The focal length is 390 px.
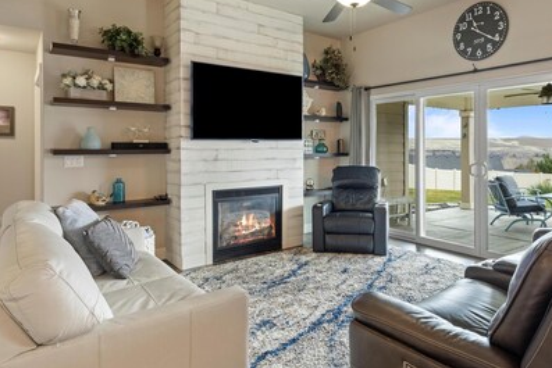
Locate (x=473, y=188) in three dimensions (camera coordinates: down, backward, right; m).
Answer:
(0.05, -4.47, 2.40)

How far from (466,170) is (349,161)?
5.75 ft

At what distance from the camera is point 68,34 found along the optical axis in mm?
4121

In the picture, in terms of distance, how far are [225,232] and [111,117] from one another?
176 cm

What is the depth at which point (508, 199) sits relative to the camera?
13.6ft

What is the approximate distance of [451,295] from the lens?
2.13 meters

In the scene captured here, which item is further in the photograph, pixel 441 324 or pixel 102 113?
pixel 102 113

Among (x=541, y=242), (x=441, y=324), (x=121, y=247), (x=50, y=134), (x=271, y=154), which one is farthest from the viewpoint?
(x=271, y=154)

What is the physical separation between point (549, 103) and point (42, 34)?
5.18 meters

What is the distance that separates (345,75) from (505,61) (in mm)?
2401

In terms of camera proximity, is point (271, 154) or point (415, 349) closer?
point (415, 349)

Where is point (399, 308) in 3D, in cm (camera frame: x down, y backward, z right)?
(52, -161, 52)

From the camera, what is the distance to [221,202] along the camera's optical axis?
4594mm

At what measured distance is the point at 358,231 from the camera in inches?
179

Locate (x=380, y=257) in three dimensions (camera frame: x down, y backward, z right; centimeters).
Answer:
(84, -444, 122)

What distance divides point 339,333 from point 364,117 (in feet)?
11.8

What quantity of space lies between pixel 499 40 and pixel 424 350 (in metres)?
3.81

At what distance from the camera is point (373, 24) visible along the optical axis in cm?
524

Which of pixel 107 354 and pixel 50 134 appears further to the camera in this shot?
pixel 50 134

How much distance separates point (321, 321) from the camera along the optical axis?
293 centimetres

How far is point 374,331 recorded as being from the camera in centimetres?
168

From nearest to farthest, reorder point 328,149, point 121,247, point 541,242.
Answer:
point 541,242, point 121,247, point 328,149

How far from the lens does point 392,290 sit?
11.3ft
